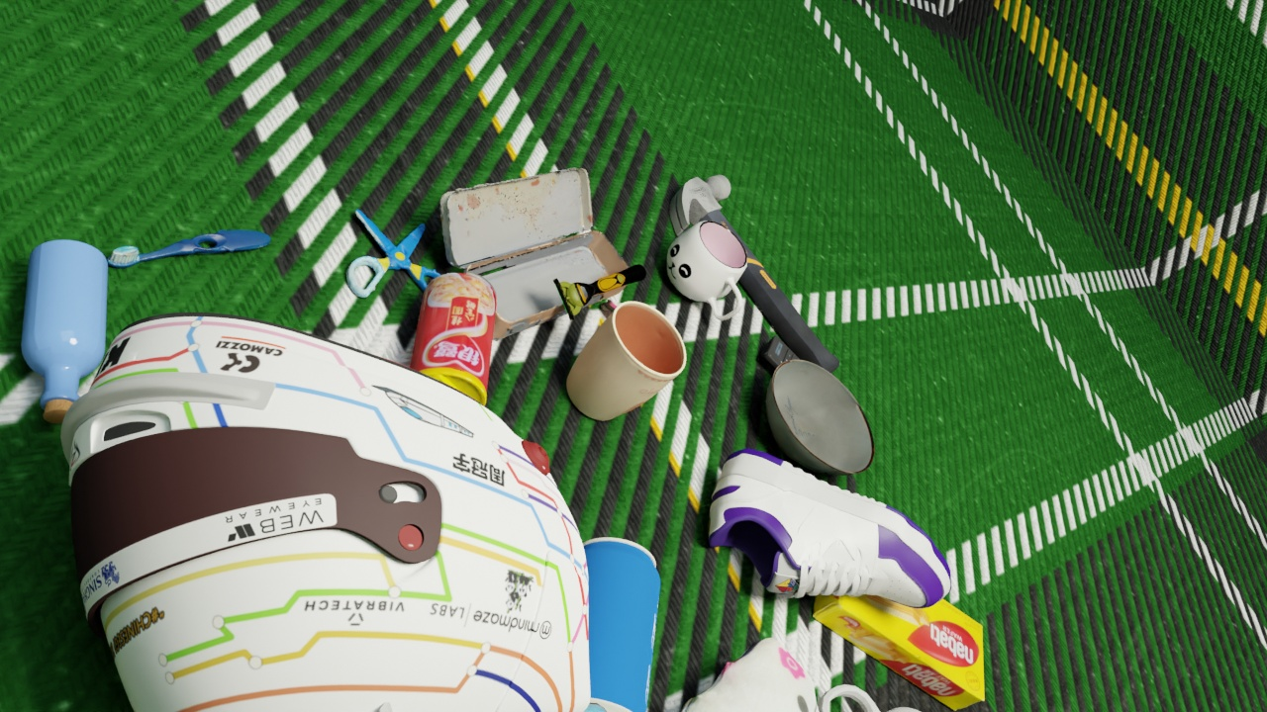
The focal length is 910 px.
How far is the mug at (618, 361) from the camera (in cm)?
88.2
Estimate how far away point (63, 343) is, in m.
0.59
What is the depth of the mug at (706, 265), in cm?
107.3
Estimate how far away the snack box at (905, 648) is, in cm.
94.4
